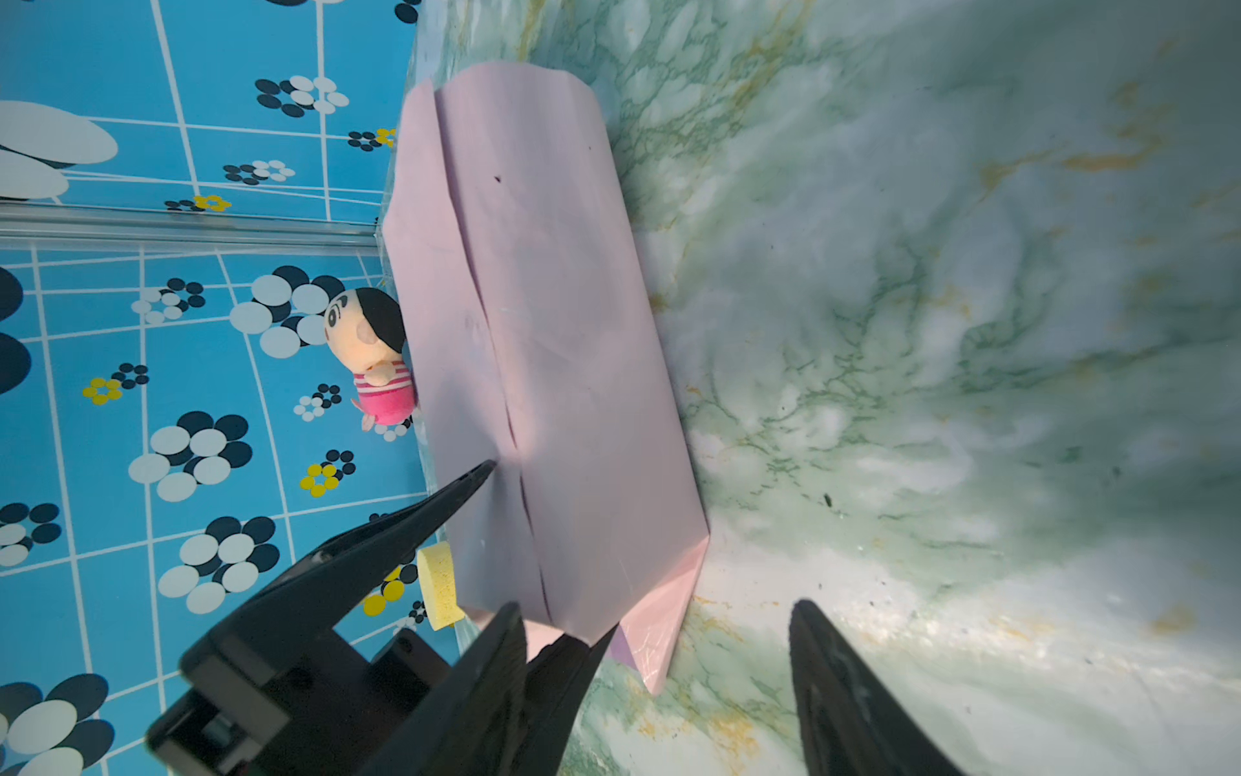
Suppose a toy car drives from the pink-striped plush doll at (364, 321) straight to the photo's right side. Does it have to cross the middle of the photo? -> yes
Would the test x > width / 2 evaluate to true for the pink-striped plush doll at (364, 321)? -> no
